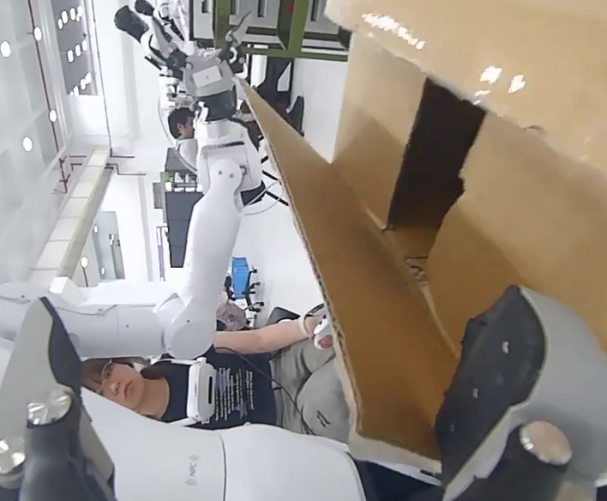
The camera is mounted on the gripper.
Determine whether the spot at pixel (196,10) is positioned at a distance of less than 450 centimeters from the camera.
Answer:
Yes.
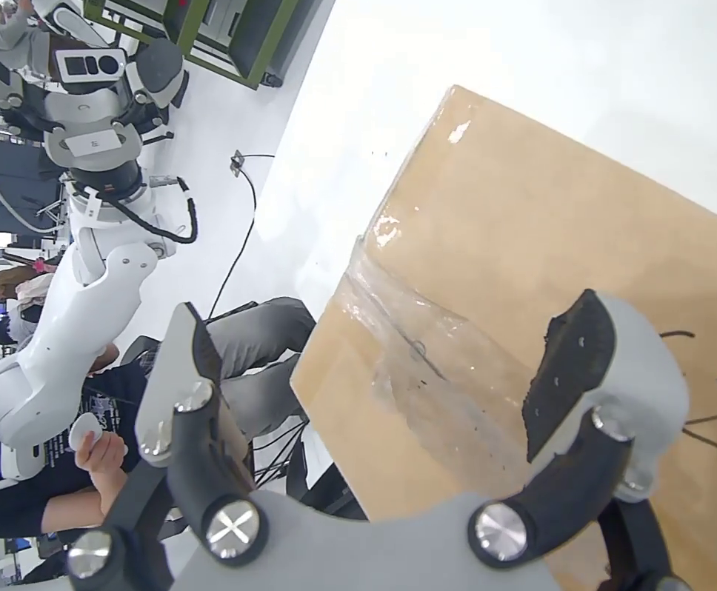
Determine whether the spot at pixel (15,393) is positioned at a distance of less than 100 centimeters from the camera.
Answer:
Yes.
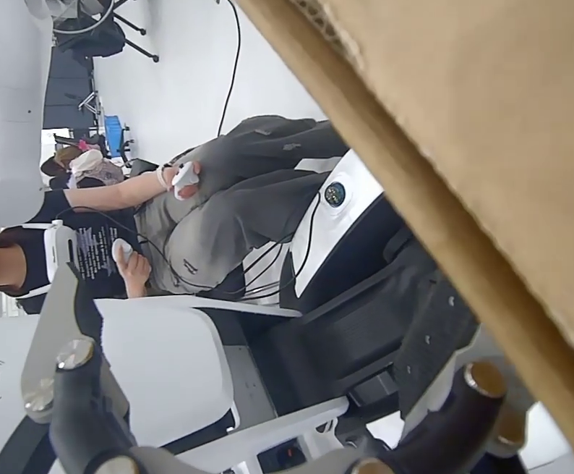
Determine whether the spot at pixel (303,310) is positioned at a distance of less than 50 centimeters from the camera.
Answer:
No.
